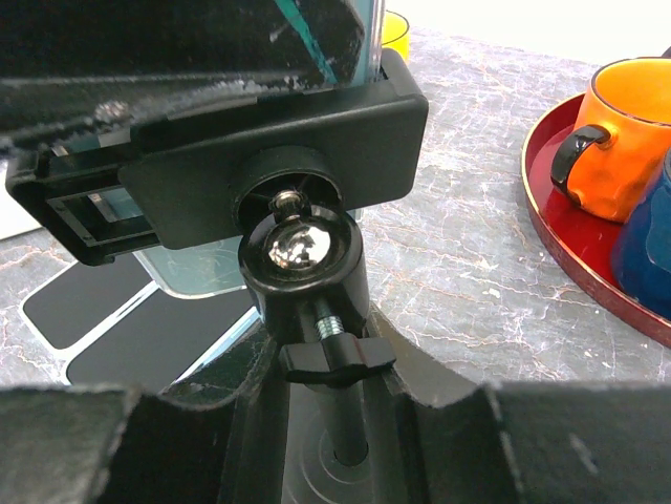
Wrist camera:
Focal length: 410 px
measured depth of the phone stand at (299,173) (cm) ... 9.2
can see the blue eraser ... NO
distance from camera to the shiny ball joint (cm) ... 8.6
depth to the flat dark slab at (136,341) (cm) ... 26.5
wing nut in view ... YES
